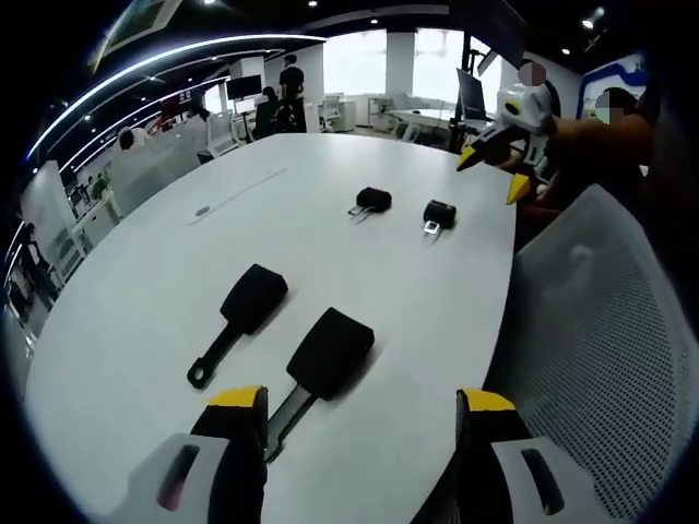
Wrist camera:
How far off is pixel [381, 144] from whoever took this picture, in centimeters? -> 66.2 cm
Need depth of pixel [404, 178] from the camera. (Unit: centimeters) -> 47.0 cm
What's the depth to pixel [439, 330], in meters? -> 0.226 m
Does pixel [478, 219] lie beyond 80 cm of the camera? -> no
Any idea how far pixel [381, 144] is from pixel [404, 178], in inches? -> 11.3 in
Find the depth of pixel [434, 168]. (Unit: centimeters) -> 52.4 cm
